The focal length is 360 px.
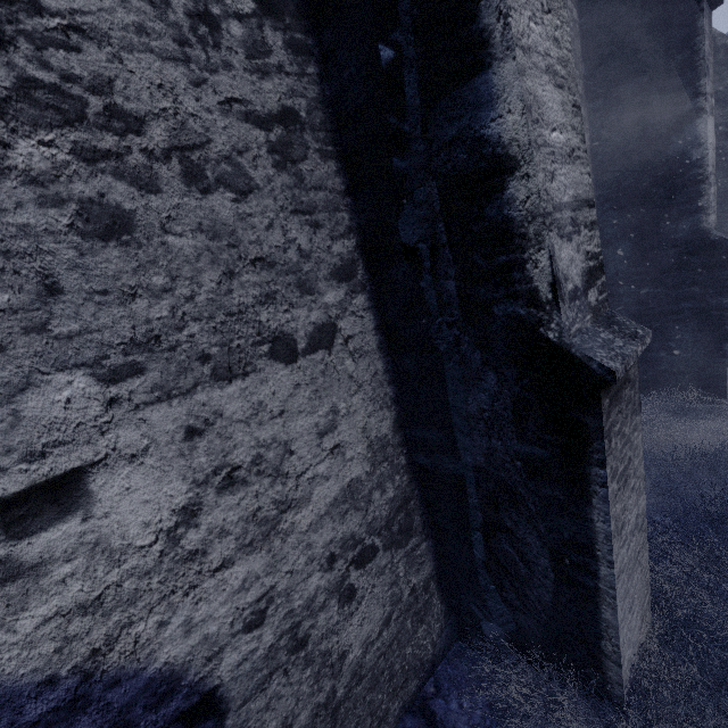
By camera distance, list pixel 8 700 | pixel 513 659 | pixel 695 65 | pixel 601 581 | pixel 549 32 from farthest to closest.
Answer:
1. pixel 695 65
2. pixel 513 659
3. pixel 601 581
4. pixel 549 32
5. pixel 8 700

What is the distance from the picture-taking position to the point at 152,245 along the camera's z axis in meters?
1.47

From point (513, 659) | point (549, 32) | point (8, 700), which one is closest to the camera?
point (8, 700)

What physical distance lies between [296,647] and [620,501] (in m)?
1.80

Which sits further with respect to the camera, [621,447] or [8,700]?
[621,447]

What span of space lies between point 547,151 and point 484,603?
106 inches

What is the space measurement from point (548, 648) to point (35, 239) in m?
3.23

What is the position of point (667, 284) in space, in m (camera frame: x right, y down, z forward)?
(3.83, -1.00, 4.59)

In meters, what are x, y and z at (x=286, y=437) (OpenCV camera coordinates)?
(-0.40, 0.38, 1.87)

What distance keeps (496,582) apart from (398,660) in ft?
2.80

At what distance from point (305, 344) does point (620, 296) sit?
4.96 metres

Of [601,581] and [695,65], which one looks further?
[695,65]

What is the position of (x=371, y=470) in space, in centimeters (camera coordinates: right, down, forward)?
(5, 66, 225)

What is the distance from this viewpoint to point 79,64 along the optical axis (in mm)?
1310

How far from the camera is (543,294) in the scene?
1538 millimetres

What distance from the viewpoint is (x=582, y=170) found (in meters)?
1.73

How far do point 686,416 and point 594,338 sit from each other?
14.8 feet

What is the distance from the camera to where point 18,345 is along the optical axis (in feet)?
3.99

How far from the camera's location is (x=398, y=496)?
2416 millimetres

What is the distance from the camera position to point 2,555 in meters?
1.20

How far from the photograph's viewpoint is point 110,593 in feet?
4.56

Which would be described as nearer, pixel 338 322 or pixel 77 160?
pixel 77 160

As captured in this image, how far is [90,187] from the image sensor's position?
1335mm
